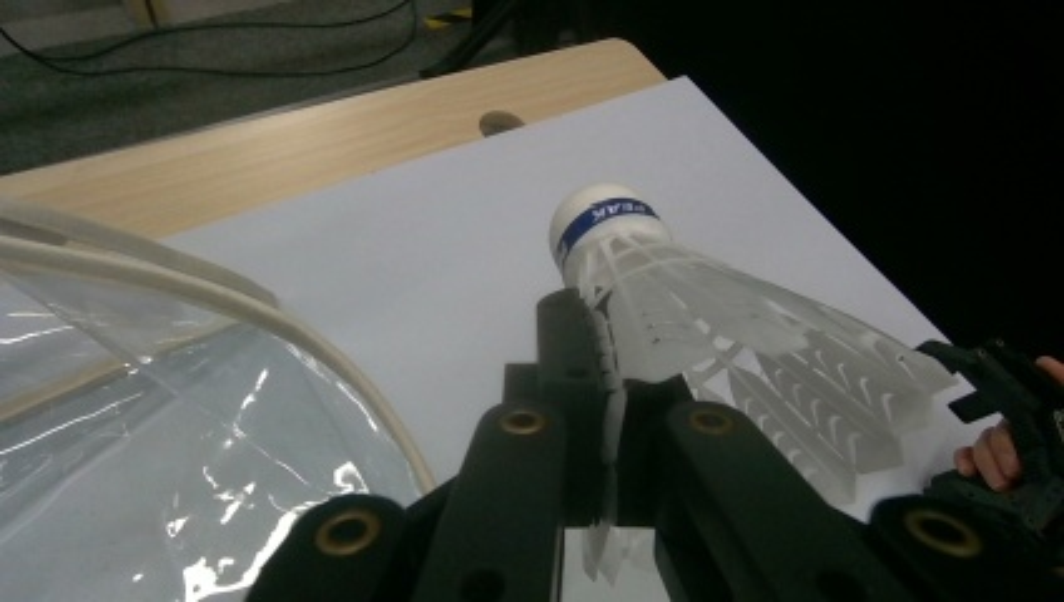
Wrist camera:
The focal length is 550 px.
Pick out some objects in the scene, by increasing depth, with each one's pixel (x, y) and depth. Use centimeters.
clear plastic bag: [164, 425], 30.9 cm
white paper sheet: [430, 274], 40.8 cm

